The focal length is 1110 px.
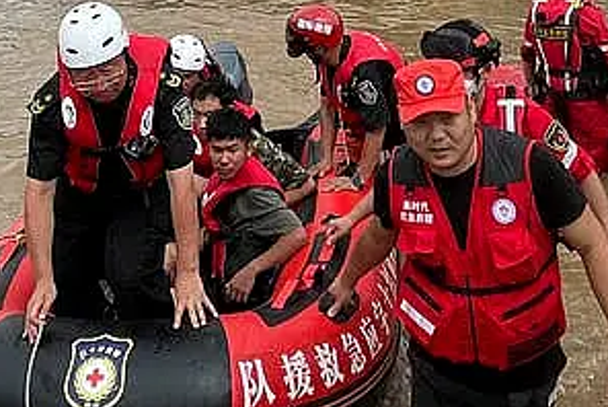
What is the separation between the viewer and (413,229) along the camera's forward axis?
2723 millimetres

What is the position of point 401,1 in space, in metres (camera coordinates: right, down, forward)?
(1.19, -2.46, 13.38)

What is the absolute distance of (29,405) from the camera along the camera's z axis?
3.28m

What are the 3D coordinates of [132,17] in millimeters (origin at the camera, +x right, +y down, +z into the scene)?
(-1940, -2107, 12608)

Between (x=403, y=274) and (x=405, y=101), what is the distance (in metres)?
0.62

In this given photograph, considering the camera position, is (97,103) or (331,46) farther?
(331,46)

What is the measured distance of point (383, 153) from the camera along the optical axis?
4657mm

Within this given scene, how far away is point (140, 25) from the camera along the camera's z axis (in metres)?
12.1

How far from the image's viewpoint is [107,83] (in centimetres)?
329

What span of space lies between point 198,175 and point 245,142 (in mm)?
470

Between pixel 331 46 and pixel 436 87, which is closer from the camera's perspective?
pixel 436 87

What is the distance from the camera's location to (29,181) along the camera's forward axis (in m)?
3.44

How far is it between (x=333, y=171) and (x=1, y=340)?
1.89m

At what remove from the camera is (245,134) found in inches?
154

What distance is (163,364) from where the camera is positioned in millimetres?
3356

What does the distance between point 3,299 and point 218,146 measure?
0.88m

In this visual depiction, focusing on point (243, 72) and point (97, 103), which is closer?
point (97, 103)

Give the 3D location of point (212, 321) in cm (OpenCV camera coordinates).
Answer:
(-28, 37, 353)

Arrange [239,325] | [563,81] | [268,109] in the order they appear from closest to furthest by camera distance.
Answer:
[239,325], [563,81], [268,109]

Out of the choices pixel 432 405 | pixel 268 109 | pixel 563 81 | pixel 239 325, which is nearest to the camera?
pixel 432 405

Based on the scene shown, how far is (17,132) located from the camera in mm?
7996

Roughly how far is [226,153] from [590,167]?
1283mm

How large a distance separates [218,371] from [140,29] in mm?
8984
